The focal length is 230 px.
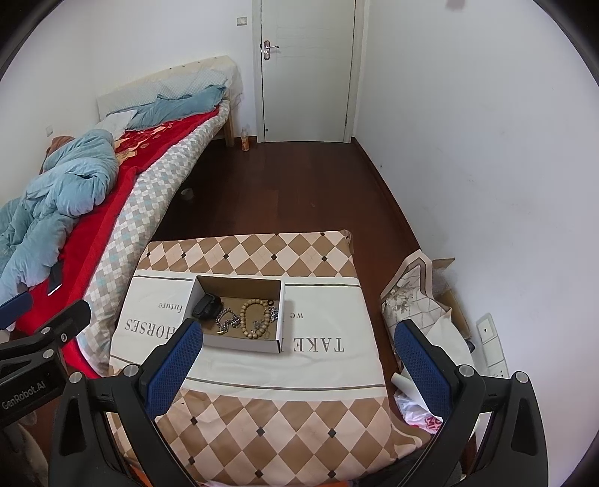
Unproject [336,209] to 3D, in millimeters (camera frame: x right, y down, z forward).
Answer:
(235, -282, 1398)

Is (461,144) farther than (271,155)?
No

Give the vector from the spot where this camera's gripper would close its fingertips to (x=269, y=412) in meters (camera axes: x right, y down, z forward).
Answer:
(-0.050, 0.232, 0.196)

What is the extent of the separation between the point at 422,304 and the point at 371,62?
1.827 metres

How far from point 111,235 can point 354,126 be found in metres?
2.185

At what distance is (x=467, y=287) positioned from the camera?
0.708 m

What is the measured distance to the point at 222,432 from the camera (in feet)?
0.962

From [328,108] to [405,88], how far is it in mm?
1012

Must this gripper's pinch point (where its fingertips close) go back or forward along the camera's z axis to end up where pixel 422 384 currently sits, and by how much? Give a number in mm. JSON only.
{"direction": "back", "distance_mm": 55}

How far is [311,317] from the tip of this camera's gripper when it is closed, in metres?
0.336

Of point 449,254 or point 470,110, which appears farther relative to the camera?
point 449,254

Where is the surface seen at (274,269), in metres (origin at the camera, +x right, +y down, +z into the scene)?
(-0.055, 0.033, 0.528)

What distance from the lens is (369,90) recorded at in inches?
58.06

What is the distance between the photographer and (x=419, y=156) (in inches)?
39.53

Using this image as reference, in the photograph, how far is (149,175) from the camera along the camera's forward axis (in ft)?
2.559

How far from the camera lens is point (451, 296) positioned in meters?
0.754

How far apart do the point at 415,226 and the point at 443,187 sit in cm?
31.4

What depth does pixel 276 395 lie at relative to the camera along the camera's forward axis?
347 mm

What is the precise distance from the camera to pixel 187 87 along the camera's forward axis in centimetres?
144.2

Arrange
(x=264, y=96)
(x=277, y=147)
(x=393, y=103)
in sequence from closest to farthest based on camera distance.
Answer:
1. (x=393, y=103)
2. (x=264, y=96)
3. (x=277, y=147)

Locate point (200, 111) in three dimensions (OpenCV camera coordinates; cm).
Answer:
(-72.1, -106.3, 136.1)

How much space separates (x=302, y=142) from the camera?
2078 mm

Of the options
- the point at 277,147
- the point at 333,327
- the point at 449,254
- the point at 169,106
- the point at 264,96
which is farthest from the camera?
the point at 277,147

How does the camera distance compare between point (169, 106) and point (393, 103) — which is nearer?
point (393, 103)

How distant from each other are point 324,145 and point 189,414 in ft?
7.351

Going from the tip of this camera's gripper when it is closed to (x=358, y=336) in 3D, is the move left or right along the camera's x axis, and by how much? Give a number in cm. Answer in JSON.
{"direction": "right", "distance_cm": 11.8}

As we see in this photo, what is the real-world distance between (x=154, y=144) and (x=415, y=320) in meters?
1.530
